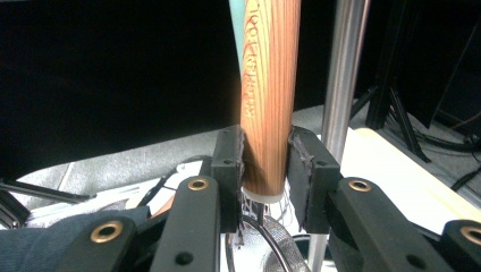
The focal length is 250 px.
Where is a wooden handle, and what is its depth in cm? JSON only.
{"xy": [271, 25], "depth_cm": 8.7}
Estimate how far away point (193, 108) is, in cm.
131.3
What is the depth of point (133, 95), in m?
1.189
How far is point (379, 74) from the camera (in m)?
1.359
